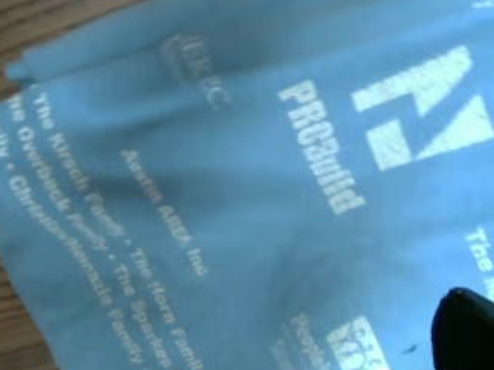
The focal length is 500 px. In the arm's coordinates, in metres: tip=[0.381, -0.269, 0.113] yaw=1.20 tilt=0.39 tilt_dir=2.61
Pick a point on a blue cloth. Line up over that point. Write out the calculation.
Blue cloth: pixel (285, 154)
Spot straight below the gripper: (186, 209)
Offset right in the image ≈ 0.034 m
Offset up in the image ≈ 0.021 m
Image right, in the arm's axes = (cos(yaw), sin(yaw)) = (cos(1.20), sin(1.20)) = (0.362, 0.932)
Image up, in the arm's axes = (-sin(yaw), cos(yaw)) = (-0.932, 0.362)
Move = offset right * image right + offset up * image up = 0.034 * (0.362, 0.932) + 0.021 * (-0.932, 0.362) = (-0.007, 0.039) m
Goal = tip + move = (0.381, -0.269) + (-0.007, 0.039) = (0.374, -0.230) m
Distance to move = sqrt((-0.007)^2 + 0.039^2) = 0.040 m
Lined up to begin with (within 0.02 m)? 0.040 >= 0.02, so no
